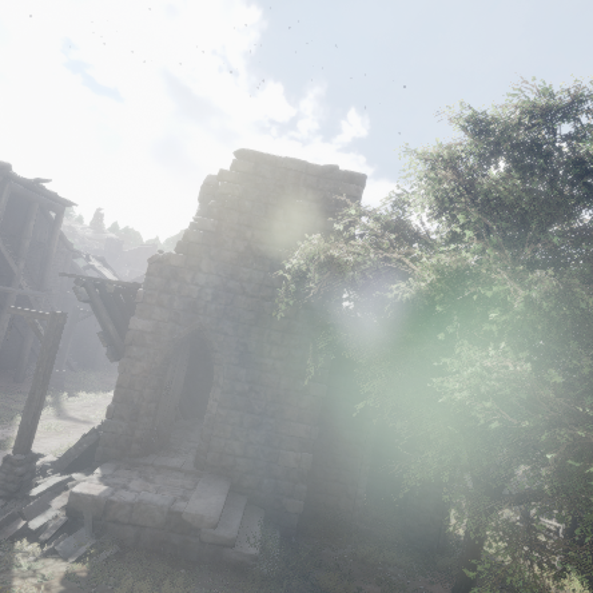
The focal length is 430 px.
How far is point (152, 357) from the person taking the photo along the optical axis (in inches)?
516

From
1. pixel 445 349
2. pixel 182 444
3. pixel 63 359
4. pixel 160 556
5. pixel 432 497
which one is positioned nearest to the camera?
pixel 445 349

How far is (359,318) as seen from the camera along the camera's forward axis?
370 inches

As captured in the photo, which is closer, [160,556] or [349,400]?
[160,556]

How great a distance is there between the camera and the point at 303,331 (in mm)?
13164

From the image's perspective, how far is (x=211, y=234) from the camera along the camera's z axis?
43.5 ft

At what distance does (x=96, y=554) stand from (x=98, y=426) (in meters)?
4.23

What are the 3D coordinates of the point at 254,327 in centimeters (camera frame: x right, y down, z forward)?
(-122, 90, 1315)

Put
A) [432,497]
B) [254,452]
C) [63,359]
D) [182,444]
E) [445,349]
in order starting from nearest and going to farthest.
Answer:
[445,349]
[254,452]
[432,497]
[182,444]
[63,359]

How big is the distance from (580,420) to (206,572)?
911 centimetres

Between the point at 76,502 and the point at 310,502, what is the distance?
6.72m

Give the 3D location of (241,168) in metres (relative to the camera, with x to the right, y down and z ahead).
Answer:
(-1.70, -4.03, 13.28)

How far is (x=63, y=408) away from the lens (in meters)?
22.0

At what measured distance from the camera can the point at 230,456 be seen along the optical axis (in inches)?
513

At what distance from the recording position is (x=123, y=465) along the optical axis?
41.4ft

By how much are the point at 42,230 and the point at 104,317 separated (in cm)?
1833

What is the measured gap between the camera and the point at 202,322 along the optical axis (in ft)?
42.9

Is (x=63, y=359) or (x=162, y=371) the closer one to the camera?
(x=162, y=371)

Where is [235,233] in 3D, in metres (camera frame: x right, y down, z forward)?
(-1.83, -2.00, 13.25)

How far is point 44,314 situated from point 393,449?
1310 centimetres

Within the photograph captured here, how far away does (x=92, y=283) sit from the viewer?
1369 cm

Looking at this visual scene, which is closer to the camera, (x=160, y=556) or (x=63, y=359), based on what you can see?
(x=160, y=556)

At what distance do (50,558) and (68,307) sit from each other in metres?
27.9
